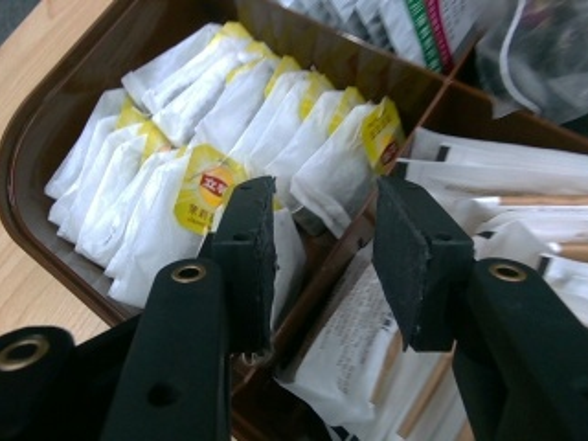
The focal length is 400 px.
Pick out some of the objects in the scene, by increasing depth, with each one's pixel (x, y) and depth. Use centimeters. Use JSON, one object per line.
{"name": "white tea bag", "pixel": [337, 377], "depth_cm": 11.4}
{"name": "white paper packet", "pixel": [158, 239], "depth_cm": 13.2}
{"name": "white tea bag", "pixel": [337, 180], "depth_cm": 14.9}
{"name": "white paper packet", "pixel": [100, 241], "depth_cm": 15.2}
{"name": "white paper packet", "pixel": [59, 212], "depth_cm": 15.4}
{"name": "white paper packet", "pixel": [243, 147], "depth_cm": 15.6}
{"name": "white paper packet", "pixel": [89, 182], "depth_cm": 15.9}
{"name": "white tea bag", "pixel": [329, 111], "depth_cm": 15.9}
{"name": "white paper packet", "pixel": [300, 100], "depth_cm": 16.2}
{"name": "white paper packet", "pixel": [241, 98], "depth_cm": 16.3}
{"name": "white paper packet", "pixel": [111, 101], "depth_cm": 17.0}
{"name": "white paper packet", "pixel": [179, 118], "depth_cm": 17.1}
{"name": "white paper packet", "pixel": [160, 68], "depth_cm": 17.6}
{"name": "white paper packet", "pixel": [232, 37], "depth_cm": 18.1}

